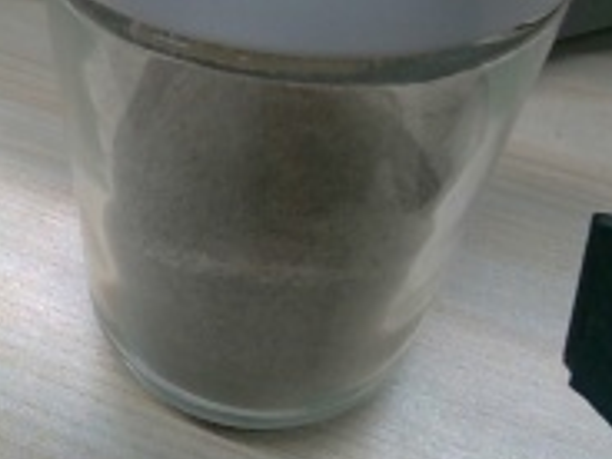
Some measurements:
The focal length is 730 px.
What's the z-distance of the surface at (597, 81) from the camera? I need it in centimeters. 22.5 cm
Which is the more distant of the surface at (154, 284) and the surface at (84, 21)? The surface at (154, 284)
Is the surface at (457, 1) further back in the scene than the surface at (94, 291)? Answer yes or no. No
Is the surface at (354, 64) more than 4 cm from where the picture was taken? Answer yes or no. Yes
